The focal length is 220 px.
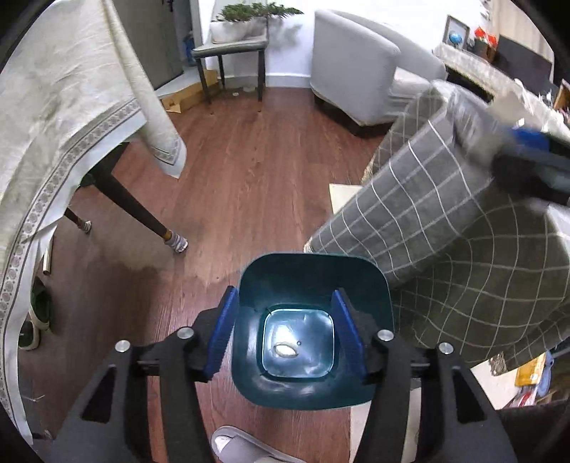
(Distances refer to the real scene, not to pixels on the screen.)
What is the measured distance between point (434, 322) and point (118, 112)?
0.536 metres

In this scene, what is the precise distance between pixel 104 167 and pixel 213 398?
0.585 m

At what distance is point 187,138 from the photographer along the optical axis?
98.2 cm

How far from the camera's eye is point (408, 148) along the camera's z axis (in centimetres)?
22.2

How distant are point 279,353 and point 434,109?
57.6cm

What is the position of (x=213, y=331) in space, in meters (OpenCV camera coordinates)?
(-0.029, 0.040, 0.081)

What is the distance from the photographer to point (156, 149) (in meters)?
0.338

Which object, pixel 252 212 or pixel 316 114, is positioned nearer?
pixel 252 212

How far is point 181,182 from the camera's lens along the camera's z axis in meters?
0.802

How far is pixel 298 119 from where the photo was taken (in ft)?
3.511

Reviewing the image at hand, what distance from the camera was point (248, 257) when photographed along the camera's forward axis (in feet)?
2.081

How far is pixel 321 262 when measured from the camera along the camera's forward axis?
341 millimetres

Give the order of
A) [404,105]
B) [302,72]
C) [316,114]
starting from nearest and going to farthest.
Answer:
[404,105]
[316,114]
[302,72]

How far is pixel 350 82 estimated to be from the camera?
796mm

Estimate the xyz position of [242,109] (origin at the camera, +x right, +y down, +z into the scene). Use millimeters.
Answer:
(-245, -763, 1146)

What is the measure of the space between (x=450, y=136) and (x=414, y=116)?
151 mm

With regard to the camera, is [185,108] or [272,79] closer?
[185,108]
